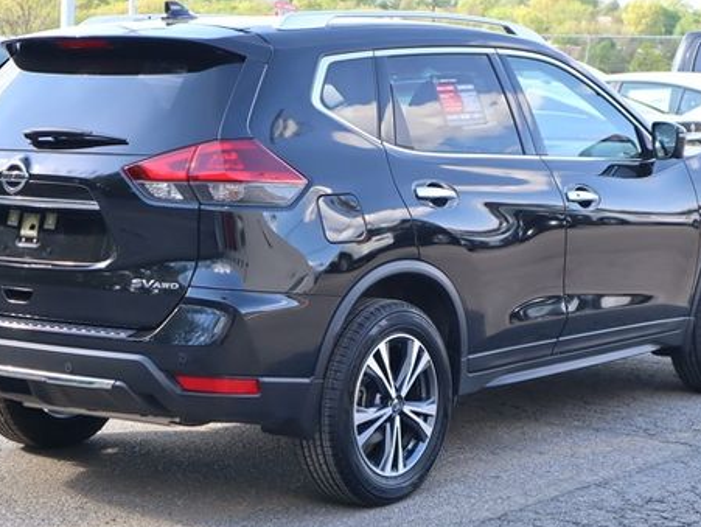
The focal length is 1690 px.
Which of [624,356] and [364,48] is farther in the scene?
[624,356]

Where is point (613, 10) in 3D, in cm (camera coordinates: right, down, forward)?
(1143, -1102, 7354)

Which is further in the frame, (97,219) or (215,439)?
(215,439)

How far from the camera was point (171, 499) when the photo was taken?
6.25 metres

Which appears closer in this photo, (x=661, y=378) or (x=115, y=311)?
(x=115, y=311)

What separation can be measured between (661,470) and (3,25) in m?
38.3

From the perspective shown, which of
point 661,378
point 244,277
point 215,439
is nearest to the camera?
point 244,277

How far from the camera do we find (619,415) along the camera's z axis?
309 inches

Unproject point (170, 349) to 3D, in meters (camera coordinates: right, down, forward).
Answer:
(-0.60, 0.29, 5.65)

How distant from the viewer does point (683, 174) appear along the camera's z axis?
8032 mm

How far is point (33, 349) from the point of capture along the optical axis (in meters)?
5.81

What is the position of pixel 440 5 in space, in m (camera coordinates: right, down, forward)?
(2.70, -7.72, 50.57)

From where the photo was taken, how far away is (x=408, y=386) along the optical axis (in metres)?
6.29

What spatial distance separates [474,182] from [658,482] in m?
1.36

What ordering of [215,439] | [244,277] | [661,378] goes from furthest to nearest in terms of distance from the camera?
[661,378]
[215,439]
[244,277]

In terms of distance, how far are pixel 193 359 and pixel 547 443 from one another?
2.14 meters

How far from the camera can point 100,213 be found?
19.0 ft

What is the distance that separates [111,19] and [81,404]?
1.71 m

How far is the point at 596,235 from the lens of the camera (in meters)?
7.30

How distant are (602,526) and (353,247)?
1305 mm

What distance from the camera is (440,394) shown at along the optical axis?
6426 millimetres

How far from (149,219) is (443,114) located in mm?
1496

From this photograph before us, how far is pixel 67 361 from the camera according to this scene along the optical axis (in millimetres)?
5735
